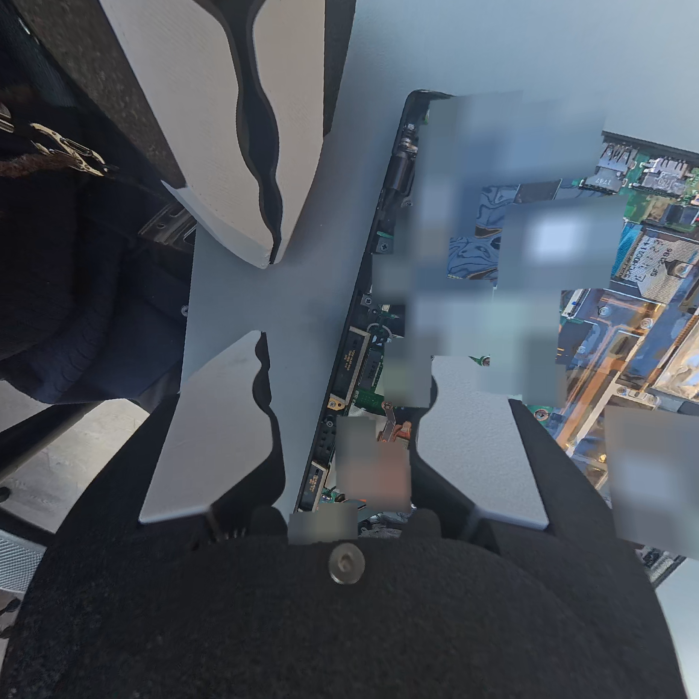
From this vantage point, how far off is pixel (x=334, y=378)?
16.9 cm.
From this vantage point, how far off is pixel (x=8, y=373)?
26.6 cm.
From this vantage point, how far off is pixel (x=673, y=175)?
11.5 cm.
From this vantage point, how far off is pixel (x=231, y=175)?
9.8 cm.
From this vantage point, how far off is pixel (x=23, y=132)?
13.6 cm.
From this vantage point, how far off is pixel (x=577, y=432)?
15.5 cm.
